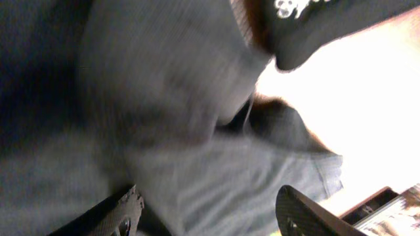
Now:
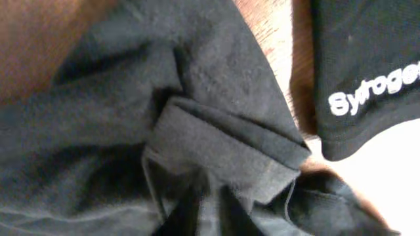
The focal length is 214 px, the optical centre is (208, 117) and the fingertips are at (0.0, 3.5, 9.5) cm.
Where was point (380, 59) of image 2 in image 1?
out of view
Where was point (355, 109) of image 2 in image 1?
[298, 12]
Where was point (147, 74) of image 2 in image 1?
out of view
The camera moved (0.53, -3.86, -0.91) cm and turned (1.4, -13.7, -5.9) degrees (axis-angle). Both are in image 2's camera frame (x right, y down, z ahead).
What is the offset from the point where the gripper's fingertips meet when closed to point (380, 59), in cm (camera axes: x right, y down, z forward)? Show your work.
In image 1: out of view, so can't triangulate
Estimated depth ≈ 9.0 cm
Right of the camera = (x − centre x) × depth / focal length = (380 − 208) × 9.0 / 214 = 7.2 cm
Down from the camera = (y − centre y) × depth / focal length = (59 − 117) × 9.0 / 214 = -2.4 cm
Offset = (right, down, depth) − fingertips = (7.2, -2.4, 9.0) − (0.0, 3.5, 9.5) = (7.2, -5.9, -0.5) cm
If I closed now, would that point be between the fingertips? no
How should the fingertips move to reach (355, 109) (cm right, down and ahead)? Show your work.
In image 1: (298, 12)
Lens distortion: small
Corrected for the turn = (298, 12) rotated by (-1.4, 13.7, 5.9) degrees = (377, 17)
Parallax in y = 17 − 109 = -92 px
Pixels from centre = 17 − 117 = -100 px
Depth = (focal length × move down − pixels from centre × move ahead) / parallax = (214 × (-3.86) − (-100) × (-0.91)) / (-92) = (-826.04 − 91) / (-92) = -917.04 / (-92) = 10.0 cm
Right of the camera ≈ 7.0 cm
Down from the camera ≈ -0.4 cm
Offset = (right, down, depth) − fingertips = (7.0, -0.4, 10.0) − (0.0, 3.5, 9.5) = (7.0, -3.9, 0.5) cm
If I closed now, would that point be between the fingertips? no
